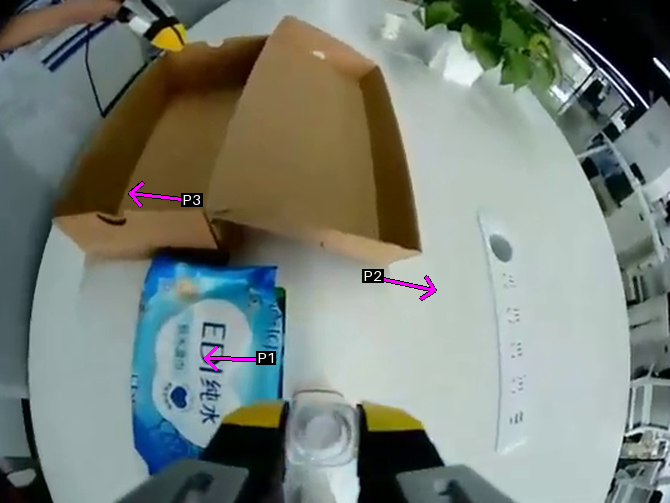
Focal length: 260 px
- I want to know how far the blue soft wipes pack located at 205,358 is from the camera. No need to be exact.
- 157 mm, roughly.
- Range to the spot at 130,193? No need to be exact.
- I'd estimate 229 mm.
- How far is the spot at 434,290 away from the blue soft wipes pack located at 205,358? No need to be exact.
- ~215 mm
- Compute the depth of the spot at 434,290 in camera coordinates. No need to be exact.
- I'd estimate 250 mm.
